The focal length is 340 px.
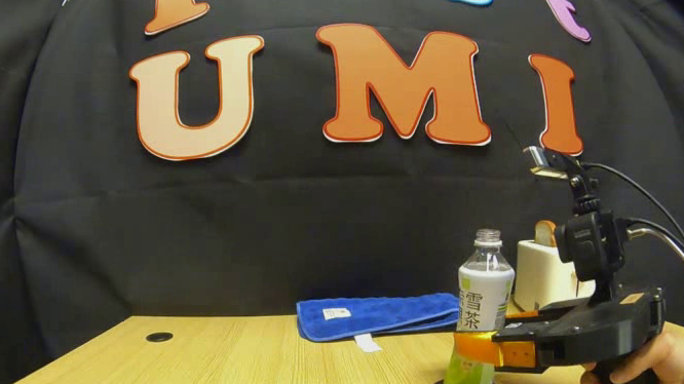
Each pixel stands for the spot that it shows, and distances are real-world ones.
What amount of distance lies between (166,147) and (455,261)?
2.298ft

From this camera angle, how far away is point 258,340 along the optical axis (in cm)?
53.8

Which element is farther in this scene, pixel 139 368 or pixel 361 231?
pixel 361 231

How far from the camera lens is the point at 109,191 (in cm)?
62.0

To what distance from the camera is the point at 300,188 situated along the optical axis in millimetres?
673

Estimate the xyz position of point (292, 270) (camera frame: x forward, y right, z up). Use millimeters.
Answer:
(671, -104, -188)

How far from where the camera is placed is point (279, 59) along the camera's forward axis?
67.8 centimetres

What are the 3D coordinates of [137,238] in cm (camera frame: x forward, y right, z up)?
(63.2, -46.0, -10.4)

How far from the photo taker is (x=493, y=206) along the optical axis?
68.4 cm

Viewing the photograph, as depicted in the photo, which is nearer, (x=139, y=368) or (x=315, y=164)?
(x=139, y=368)

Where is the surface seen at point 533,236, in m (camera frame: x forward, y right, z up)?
(0.671, 0.451, -0.092)

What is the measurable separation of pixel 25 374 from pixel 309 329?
71.5 centimetres

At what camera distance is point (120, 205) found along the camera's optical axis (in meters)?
0.626

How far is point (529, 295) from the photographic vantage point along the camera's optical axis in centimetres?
56.9

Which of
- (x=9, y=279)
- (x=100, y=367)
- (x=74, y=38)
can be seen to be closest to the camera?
(x=100, y=367)

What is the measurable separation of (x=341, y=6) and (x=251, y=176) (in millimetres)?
522

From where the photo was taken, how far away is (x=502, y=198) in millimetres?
685

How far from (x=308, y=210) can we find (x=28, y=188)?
2.297ft

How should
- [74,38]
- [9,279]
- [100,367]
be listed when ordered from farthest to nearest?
[74,38] → [9,279] → [100,367]

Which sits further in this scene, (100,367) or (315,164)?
(315,164)

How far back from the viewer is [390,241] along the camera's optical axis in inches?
26.67

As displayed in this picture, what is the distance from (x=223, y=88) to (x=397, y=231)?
51.9cm

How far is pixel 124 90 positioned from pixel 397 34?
657mm
